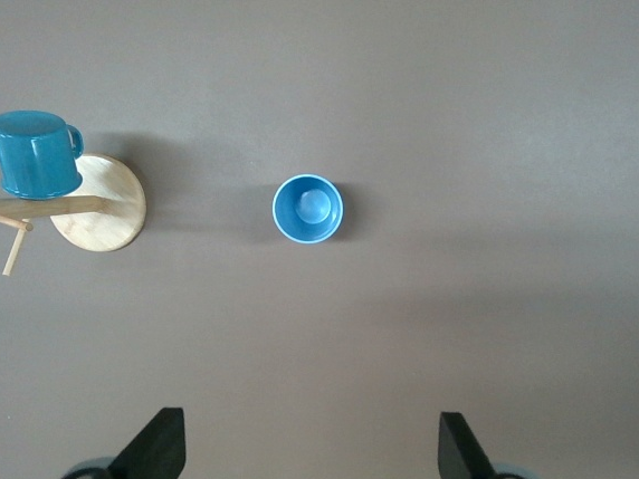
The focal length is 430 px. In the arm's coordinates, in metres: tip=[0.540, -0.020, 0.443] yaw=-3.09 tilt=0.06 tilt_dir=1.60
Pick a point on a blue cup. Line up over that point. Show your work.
Blue cup: pixel (39, 147)
Going straight down, the gripper lands at: (333, 270)
Offset right in the picture: about -0.286 m
Offset up in the picture: about 0.153 m
Picture right, in the arm's axes = (cos(yaw), sin(yaw)) = (cos(-3.09), sin(-3.09)) = (-0.999, -0.052)
Picture up, in the arm's axes = (-sin(yaw), cos(yaw)) = (0.052, -0.999)
Move = offset right * picture right + offset up * picture up = -0.286 * (-0.999, -0.052) + 0.153 * (0.052, -0.999) = (0.294, -0.138) m
Target = tip + move = (0.540, -0.020) + (0.294, -0.138) = (0.834, -0.158) m
Distance to move = sqrt(0.294^2 + (-0.138)^2) = 0.325 m
Lined up before moving (within 0.02 m)? 0.325 >= 0.02, so no
